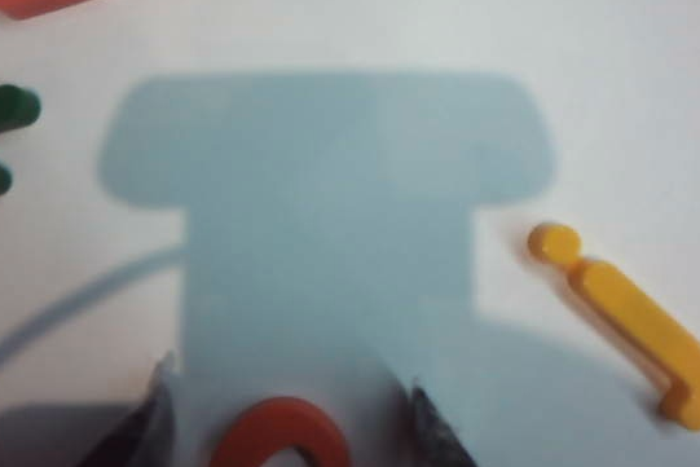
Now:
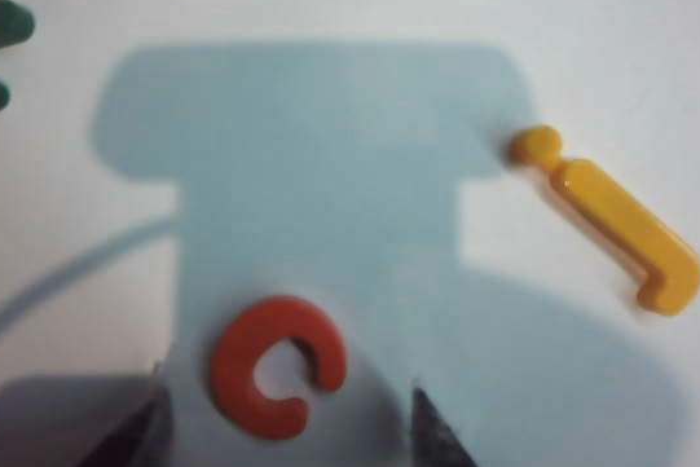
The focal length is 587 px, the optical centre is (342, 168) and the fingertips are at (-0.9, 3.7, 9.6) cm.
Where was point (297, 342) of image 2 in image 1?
[300, 453]
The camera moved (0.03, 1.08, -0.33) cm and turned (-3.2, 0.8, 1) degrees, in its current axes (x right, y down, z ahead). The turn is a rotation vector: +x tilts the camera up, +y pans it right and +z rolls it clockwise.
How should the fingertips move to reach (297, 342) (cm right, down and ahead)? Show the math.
In image 1: (300, 453)
Lens distortion: small
Without the rotation = (300, 453) rotated by (3.2, -0.8, -1) degrees = (297, 415)
Disparity in y = 415 − 342 = 73 px
Pixels from centre = 415 − 168 = 247 px
Depth = (focal length × move down − pixels from centre × move ahead) / disparity = (587 × 1.08 − 247 × (-0.33)) / 73 = (633.96 − (-81.51)) / 73 = 715.47 / 73 = 9.8 cm
Right of the camera = (x − centre x) × depth / focal length = (297 − 342) × 9.8 / 587 = -0.8 cm
Down from the camera = (y − centre y) × depth / focal length = (342 − 168) × 9.8 / 587 = 2.9 cm
From the fingertips = (right, down, depth) − fingertips = (-0.8, 2.9, 9.8) − (-0.9, 3.7, 9.6) = (0.1, -0.8, 0.2) cm
Between the fingers? maybe
